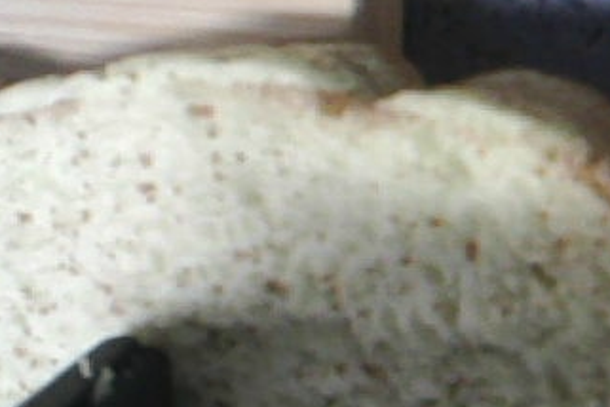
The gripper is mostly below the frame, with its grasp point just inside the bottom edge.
Q1. gap between jaw tips and the bread?
A: 2.3 centimeters B: 1.2 centimeters
A1. B

